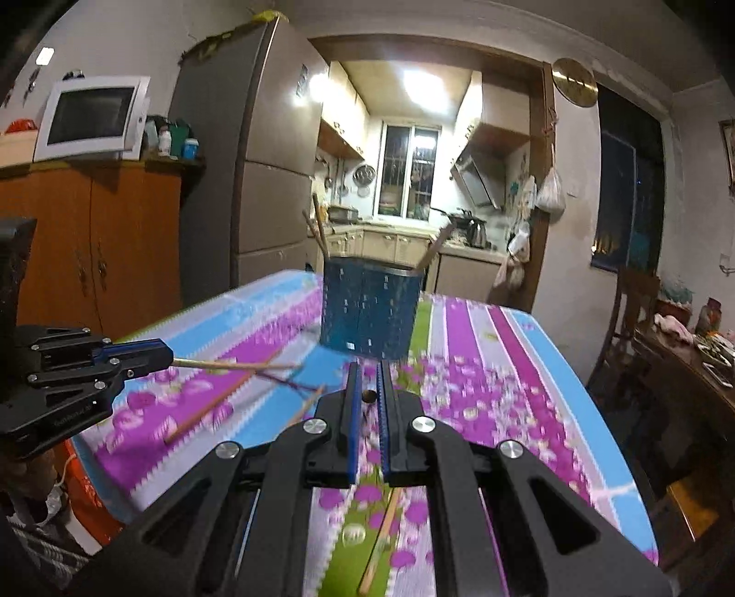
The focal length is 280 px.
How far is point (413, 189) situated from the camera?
11.571 ft

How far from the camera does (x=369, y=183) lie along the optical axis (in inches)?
135.92

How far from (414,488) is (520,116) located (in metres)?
2.067

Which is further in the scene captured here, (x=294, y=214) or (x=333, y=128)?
(x=333, y=128)

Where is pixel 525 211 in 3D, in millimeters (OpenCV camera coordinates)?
(922, -548, 1423)

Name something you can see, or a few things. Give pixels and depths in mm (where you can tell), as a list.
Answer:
- holder (370, 312): 404 mm
- white microwave (92, 117)

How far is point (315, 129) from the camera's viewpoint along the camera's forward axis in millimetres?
1244

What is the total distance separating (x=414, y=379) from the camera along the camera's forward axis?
1.261 ft

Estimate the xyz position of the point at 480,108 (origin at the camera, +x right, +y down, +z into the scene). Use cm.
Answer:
(73.0, -128.6, 141.8)

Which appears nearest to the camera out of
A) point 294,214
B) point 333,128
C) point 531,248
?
point 294,214

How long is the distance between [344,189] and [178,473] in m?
3.720

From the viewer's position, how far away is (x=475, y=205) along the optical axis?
8.952 feet

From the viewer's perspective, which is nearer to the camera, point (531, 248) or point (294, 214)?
point (294, 214)

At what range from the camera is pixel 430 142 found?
3267 mm

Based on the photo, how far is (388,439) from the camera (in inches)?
3.05

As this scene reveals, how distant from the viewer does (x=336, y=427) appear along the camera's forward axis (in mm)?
82

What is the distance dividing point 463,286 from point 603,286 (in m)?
0.978

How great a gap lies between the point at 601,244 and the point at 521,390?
5.345 ft
